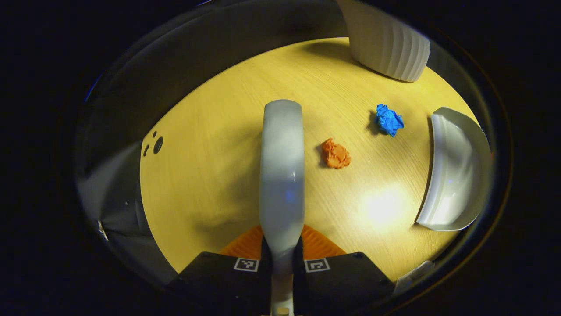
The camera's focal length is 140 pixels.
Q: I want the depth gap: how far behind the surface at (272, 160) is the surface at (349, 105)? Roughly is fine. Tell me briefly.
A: 6 cm.
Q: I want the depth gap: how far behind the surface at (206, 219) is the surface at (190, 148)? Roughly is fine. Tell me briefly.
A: 4 cm.
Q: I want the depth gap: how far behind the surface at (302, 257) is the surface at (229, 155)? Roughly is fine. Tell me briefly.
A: 12 cm.
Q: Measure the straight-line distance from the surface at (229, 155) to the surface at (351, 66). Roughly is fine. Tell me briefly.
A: Roughly 30 cm.
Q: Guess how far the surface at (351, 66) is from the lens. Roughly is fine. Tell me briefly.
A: Estimated at 19 cm.
